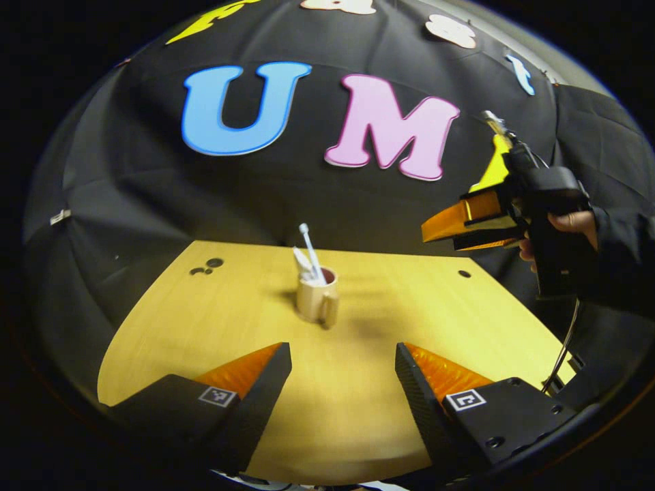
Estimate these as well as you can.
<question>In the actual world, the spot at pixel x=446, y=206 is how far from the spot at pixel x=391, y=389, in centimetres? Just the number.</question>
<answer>61.8</answer>
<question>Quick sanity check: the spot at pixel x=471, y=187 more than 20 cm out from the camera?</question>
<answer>Yes.</answer>
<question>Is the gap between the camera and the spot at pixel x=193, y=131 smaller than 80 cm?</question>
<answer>Yes.</answer>
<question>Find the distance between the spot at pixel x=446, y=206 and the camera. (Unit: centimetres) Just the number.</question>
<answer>63.1</answer>
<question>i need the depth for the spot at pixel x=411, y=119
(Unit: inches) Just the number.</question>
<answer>18.6</answer>
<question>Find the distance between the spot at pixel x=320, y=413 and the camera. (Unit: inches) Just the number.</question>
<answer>9.2</answer>
